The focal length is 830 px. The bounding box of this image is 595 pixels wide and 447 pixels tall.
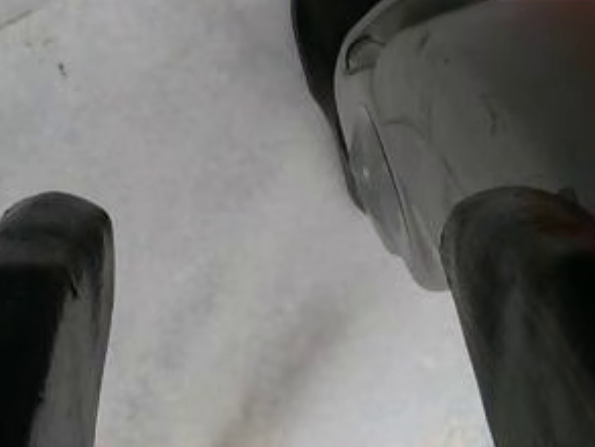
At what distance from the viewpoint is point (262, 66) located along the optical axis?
599mm

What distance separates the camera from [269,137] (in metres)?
0.612

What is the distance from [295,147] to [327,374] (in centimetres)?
18.0

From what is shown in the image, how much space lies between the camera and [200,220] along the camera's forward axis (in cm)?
62.4

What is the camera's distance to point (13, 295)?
2.75 inches

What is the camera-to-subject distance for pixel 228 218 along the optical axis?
0.625 meters

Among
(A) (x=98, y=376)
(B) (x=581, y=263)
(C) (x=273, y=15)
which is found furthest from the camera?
(C) (x=273, y=15)

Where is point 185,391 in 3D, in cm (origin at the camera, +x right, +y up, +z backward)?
(-8.9, -13.2, -65.5)

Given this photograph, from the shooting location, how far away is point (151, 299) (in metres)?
0.637

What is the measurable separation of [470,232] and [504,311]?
14 millimetres

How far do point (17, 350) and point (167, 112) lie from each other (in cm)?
55.2

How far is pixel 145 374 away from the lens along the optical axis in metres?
0.651

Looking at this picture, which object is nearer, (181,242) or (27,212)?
(27,212)

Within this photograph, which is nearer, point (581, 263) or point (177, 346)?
point (581, 263)

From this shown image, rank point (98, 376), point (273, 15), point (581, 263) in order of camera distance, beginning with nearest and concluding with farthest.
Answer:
point (581, 263)
point (98, 376)
point (273, 15)

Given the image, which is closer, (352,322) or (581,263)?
(581,263)

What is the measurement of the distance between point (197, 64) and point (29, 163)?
14.8cm

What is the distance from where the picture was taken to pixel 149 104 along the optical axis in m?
0.601

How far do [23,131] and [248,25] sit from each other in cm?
18.5

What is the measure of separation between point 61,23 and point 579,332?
567mm

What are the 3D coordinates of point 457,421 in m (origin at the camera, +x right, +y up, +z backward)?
(0.124, -0.154, -0.668)

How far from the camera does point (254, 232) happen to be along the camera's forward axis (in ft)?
2.061

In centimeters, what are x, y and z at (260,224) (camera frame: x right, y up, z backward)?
(-2.8, 0.0, -62.7)
